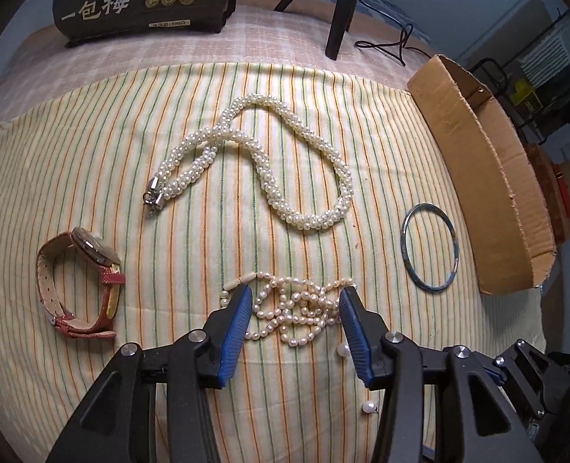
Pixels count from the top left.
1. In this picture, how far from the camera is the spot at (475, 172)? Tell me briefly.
The distance between the lens and the spot at (475, 172) is 15.5 cm.
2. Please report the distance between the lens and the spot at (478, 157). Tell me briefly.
The spot at (478, 157) has a depth from the camera of 14.6 cm.
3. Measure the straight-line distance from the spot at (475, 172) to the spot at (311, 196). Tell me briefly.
The distance separating the spot at (475, 172) and the spot at (311, 196) is roughly 15.5 cm.
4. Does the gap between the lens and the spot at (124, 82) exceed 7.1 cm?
Yes
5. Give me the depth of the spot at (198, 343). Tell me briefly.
The spot at (198, 343) sits 7.2 cm from the camera.
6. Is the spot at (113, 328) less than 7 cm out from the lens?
No
